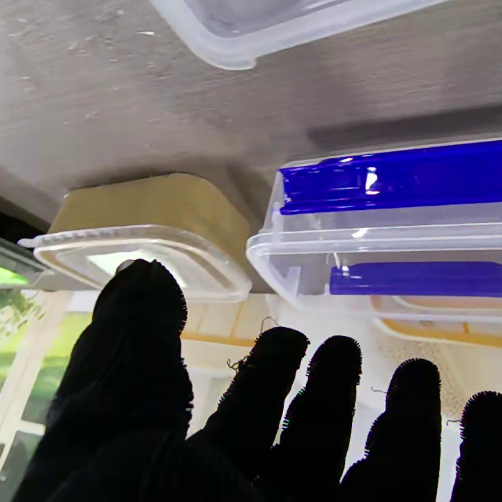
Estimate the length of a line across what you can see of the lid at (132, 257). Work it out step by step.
Real size ≈ 18.0 cm
Edge pixels: (21, 242), (243, 272)
Apparent size = √((243 - 21)² + (272 - 242)²) = 224 px
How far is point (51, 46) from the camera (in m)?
0.185
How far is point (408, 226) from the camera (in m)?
0.182
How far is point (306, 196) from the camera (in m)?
0.206
